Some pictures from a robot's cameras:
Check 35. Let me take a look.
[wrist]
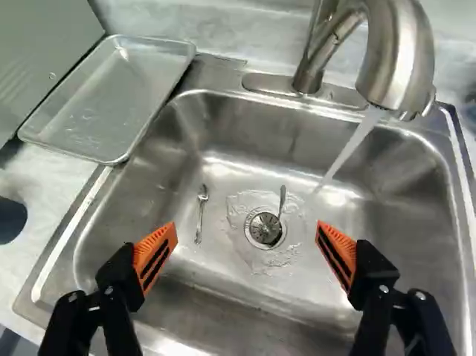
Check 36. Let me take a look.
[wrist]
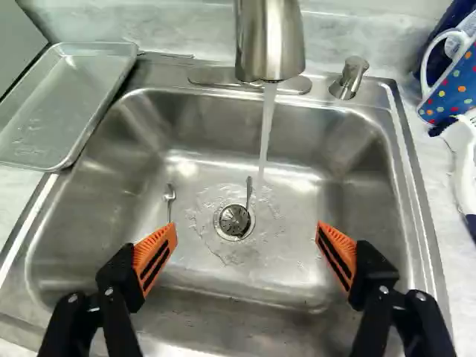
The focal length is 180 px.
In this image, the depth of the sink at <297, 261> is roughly 438 mm.
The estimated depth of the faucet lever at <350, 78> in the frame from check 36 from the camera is 323 mm.
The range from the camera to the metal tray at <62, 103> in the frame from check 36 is 357 mm.
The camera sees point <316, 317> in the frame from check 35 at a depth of 385 mm.
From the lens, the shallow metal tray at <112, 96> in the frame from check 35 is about 370 mm away.
